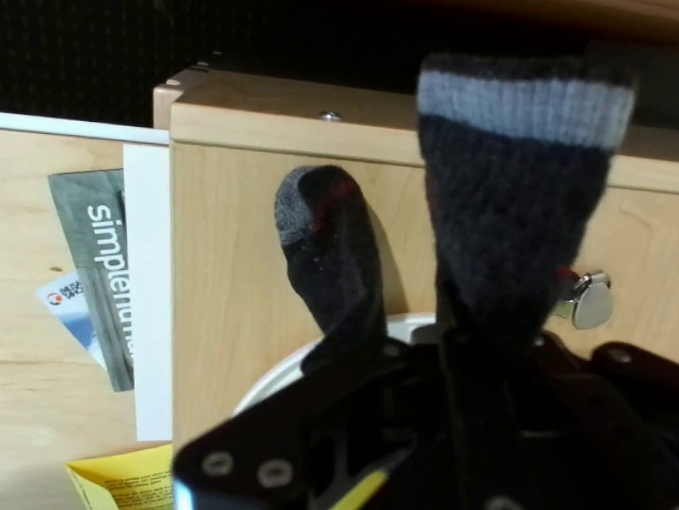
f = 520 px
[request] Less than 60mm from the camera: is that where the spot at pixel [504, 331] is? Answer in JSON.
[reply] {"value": false}
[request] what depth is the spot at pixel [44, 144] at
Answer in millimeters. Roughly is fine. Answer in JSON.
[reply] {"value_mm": 302}
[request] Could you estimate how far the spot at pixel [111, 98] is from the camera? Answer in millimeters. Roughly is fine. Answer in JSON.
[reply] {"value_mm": 953}
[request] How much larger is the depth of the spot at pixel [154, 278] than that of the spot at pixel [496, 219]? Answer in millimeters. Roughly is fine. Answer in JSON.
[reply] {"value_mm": 225}
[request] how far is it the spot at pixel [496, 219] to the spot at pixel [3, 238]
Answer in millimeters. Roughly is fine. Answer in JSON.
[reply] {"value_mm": 312}
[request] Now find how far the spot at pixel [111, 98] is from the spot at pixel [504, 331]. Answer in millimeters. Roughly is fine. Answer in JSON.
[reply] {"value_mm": 986}
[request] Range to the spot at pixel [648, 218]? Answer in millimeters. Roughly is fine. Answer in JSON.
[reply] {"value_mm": 321}
